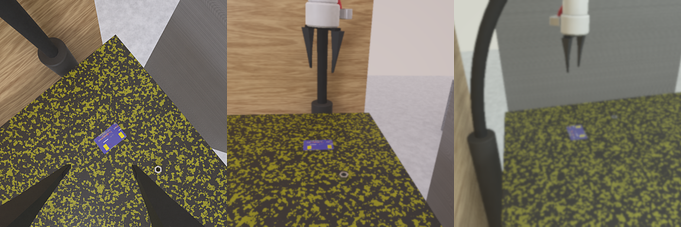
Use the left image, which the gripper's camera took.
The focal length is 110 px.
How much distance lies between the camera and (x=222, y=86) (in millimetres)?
561

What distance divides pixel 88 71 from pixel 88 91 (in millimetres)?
65

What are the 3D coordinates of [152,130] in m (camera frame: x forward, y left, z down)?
(0.335, -0.117, 0.050)

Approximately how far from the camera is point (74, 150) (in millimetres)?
339

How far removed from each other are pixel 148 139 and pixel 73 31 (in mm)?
433

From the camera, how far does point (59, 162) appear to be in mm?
340

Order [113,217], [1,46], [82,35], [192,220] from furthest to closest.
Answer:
[82,35] → [113,217] → [1,46] → [192,220]

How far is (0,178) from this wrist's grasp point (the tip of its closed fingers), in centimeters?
42.5

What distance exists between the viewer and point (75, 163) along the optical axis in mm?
338

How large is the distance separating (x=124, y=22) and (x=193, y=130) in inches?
51.44

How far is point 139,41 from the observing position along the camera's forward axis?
1.158 meters

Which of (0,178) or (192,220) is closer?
(192,220)

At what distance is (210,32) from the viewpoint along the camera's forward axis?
45.2cm

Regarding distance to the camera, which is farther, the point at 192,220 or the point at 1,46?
the point at 1,46

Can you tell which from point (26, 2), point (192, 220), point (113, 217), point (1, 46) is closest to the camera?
point (192, 220)

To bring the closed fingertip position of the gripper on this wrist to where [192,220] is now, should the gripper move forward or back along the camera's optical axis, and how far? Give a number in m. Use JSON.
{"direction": "back", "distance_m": 0.068}

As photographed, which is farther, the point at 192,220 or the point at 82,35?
the point at 82,35

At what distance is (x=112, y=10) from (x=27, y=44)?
125.7cm

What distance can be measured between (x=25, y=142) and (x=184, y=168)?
48.5cm

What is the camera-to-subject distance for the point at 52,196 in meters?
0.336

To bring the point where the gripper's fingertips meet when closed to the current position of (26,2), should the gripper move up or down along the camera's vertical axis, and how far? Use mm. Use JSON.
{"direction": "up", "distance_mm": 300}

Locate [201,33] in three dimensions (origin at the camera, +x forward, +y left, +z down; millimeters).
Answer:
(482, -377, -344)

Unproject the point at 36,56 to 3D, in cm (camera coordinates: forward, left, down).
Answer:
(36.9, 25.4, -18.6)

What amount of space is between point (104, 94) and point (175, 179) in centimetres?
32.7

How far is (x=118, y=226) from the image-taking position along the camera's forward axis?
327mm

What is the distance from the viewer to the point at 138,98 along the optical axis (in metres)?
0.340

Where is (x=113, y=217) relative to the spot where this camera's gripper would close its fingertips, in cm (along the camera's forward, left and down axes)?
(20.8, -1.5, 24.8)
